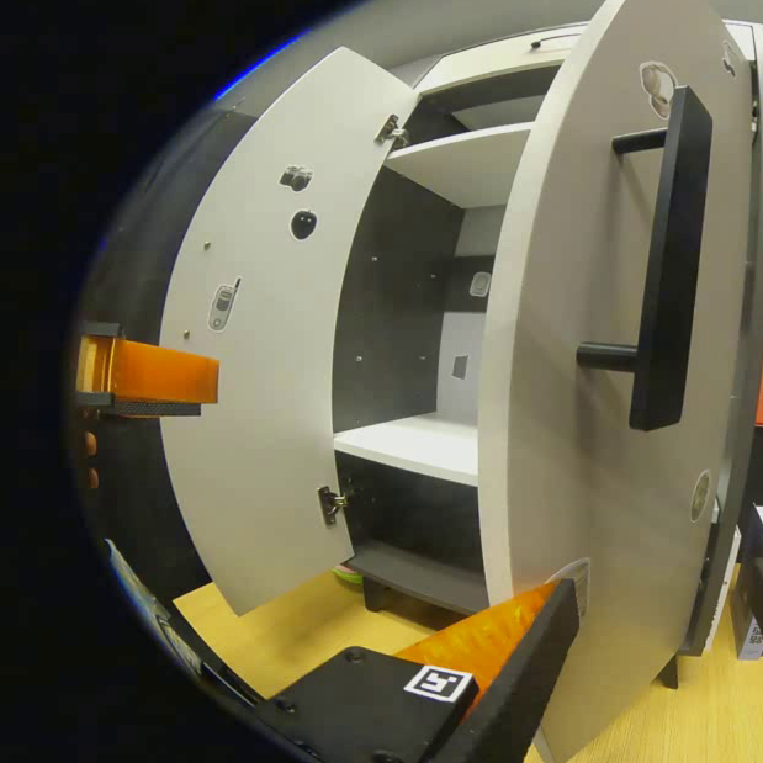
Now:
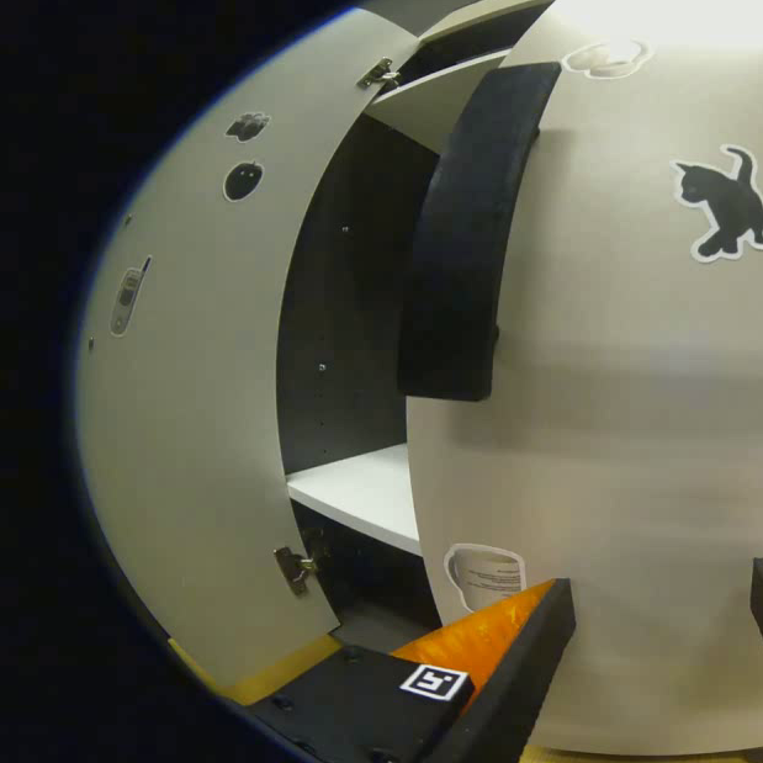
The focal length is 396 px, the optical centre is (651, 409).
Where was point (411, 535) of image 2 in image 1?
[430, 460]
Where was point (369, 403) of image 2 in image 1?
[389, 385]
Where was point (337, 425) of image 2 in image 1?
[367, 400]
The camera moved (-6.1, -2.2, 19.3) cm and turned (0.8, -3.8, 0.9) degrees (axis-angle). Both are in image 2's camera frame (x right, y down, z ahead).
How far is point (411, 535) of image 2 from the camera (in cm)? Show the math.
In image 1: (430, 460)
Lens distortion: too large to triangulate
Depth by eye ~ 22.2 cm
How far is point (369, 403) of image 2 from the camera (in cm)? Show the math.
In image 1: (389, 385)
Lens distortion: too large to triangulate
Depth by eye ~ 37.9 cm
